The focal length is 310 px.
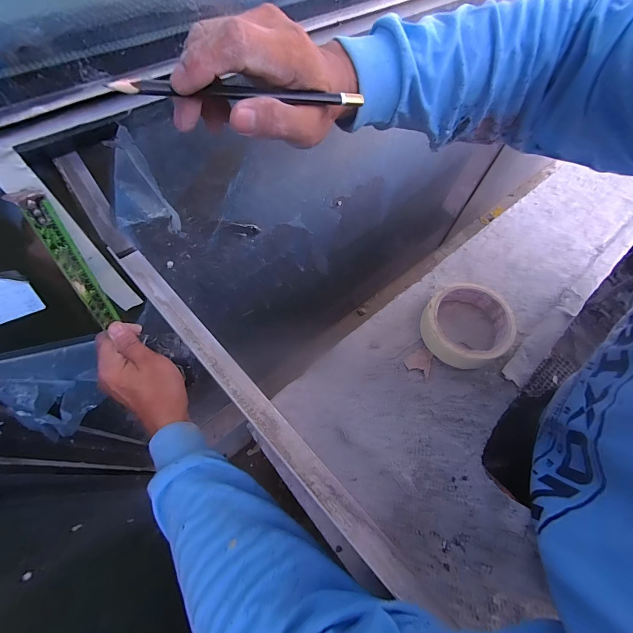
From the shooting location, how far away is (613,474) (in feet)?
0.710

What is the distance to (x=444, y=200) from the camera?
6.062ft

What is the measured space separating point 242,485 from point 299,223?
408 mm

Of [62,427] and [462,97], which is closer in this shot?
[462,97]

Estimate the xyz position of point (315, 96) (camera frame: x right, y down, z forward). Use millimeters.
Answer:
(-1, -146, 208)

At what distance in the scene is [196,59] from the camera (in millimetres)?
162

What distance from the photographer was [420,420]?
0.970ft

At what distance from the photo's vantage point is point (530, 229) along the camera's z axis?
42.3 centimetres

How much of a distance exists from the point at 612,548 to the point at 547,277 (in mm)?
295

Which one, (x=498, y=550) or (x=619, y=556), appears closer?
(x=619, y=556)

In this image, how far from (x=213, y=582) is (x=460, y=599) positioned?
0.608ft

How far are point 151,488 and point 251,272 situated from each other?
1.168ft

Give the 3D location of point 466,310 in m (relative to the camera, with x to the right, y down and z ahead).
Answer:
(0.170, -0.007, 0.356)

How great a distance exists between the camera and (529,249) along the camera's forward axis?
0.406 metres

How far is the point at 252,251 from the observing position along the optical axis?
0.509 m

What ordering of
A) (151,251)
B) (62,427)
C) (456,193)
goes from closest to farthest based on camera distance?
1. (151,251)
2. (62,427)
3. (456,193)

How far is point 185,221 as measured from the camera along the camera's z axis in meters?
0.374

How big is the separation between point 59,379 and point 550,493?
0.561 m

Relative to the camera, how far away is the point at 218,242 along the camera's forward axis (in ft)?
1.449

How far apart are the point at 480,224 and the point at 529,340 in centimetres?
140.9

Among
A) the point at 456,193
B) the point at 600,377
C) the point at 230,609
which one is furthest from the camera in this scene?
the point at 456,193

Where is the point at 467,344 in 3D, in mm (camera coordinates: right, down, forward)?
(160, 29, 331)

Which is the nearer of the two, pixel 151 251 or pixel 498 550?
pixel 498 550
